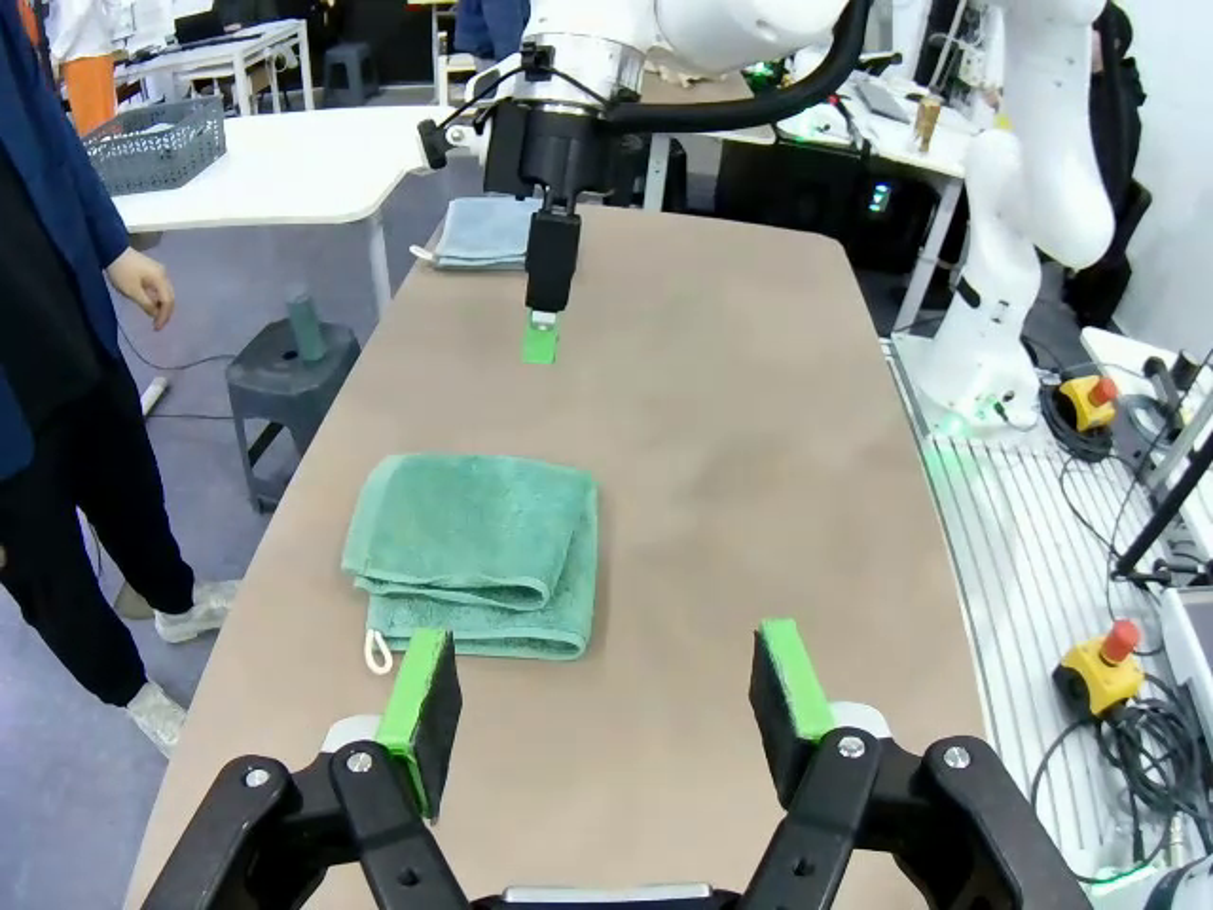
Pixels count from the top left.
I'm wondering whether the green towel at [478, 579] is less wide than 4 inches. Answer yes or no. No.
Compare the basket at [158, 143] with the green towel at [478, 579]: which one is closer to the camera? The green towel.
